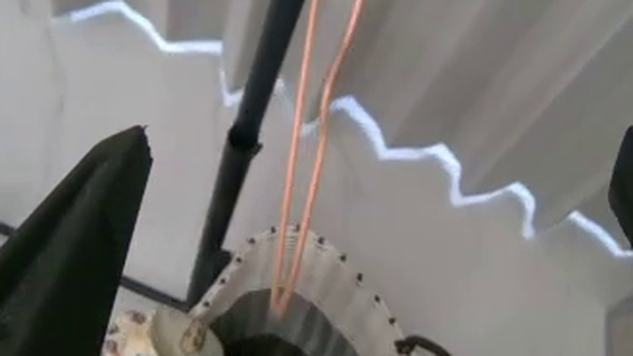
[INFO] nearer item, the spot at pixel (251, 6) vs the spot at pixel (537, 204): The spot at pixel (251, 6)
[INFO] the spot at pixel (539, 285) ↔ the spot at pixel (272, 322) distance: 2 feet
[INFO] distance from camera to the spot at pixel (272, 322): 3 feet
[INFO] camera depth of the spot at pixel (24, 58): 4 feet
